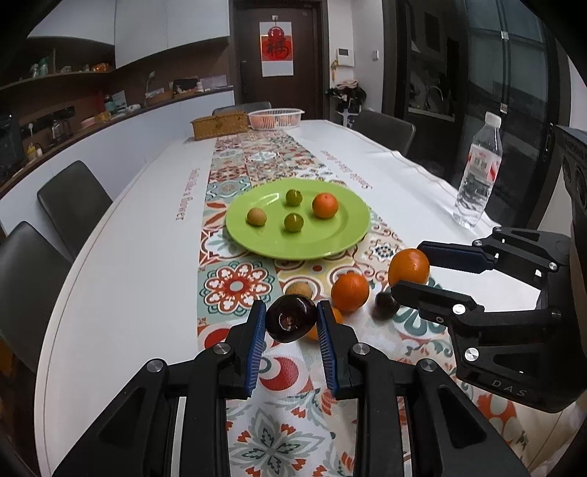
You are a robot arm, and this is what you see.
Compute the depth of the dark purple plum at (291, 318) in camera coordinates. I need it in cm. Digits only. 11.2
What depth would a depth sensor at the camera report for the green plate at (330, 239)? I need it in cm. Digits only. 29.6
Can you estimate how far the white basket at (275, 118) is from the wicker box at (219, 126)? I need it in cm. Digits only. 25.3
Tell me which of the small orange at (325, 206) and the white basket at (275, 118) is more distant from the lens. white basket
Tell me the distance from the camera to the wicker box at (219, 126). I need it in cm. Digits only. 86.3
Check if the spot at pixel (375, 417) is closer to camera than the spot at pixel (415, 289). yep
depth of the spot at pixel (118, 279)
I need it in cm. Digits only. 26.5
